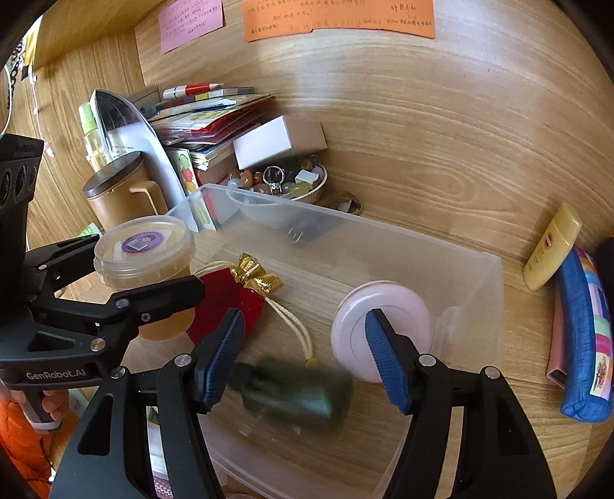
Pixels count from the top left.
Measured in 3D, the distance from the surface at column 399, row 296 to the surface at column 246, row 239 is 18.2 cm.
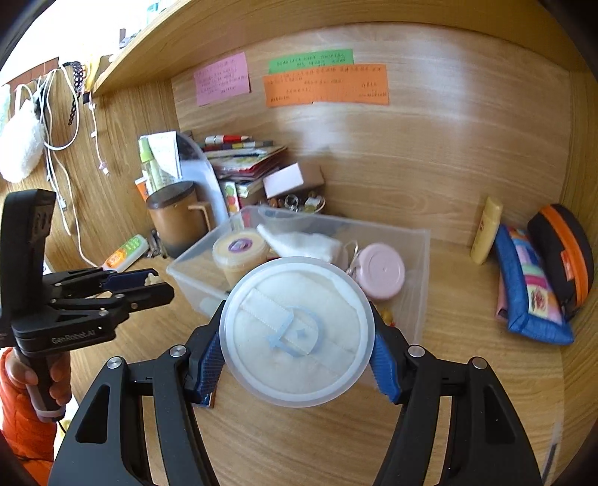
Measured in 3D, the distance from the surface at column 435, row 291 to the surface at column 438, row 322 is 5.0 cm.
